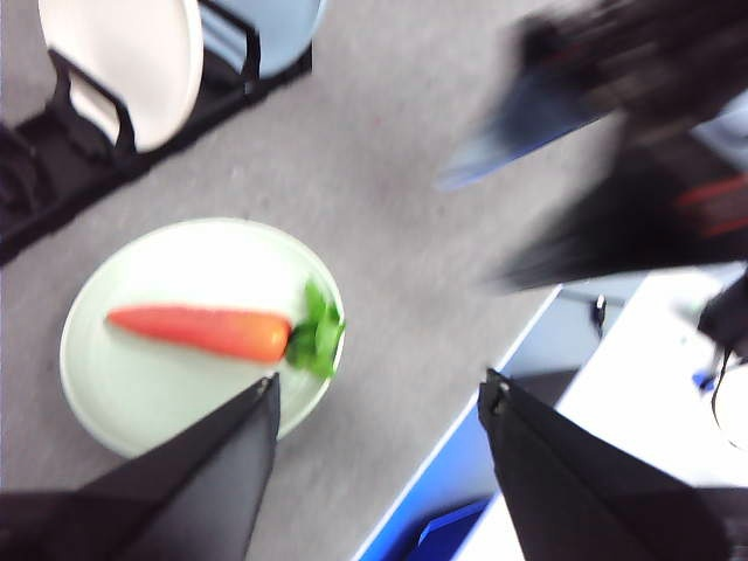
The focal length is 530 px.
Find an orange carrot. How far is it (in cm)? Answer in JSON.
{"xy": [255, 336], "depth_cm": 38.2}
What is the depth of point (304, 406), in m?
0.387
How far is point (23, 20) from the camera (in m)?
0.590
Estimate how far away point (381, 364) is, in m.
0.417
